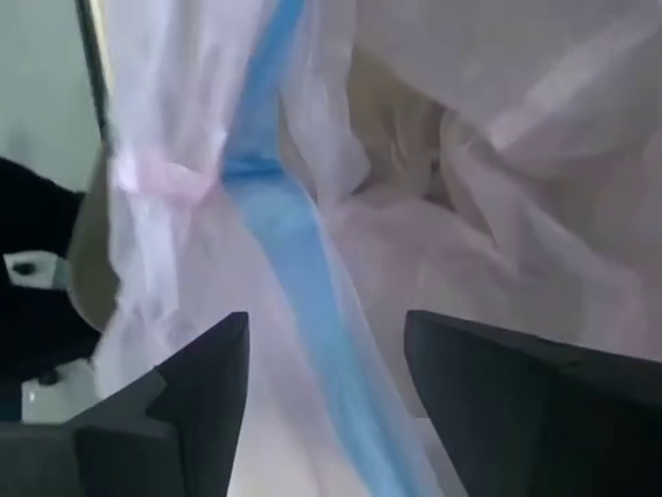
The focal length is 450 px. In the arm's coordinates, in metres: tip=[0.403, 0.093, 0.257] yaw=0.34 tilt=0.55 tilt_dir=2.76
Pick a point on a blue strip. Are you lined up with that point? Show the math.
Blue strip: pixel (304, 296)
Where the gripper would land: (351, 315)
Error right in the image ≈ -0.016 m
Error up in the image ≈ 0.005 m
Image right, in the arm's axes = (cos(yaw), sin(yaw)) = (cos(0.34), sin(0.34)) = (0.943, 0.333)
Image up, in the arm's axes = (-sin(yaw), cos(yaw)) = (-0.333, 0.943)
Move = error right × image right + error up × image up = -0.016 × (0.943, 0.333) + 0.005 × (-0.333, 0.943) = (-0.017, -0.001) m
Target = tip + move = (0.403, 0.093) + (-0.017, -0.001) = (0.386, 0.092) m
Distance to move = √((-0.017)² + (-0.001)²) = 0.017 m
Lined up (within 0.02 m)? 0.017 < 0.02, so yes
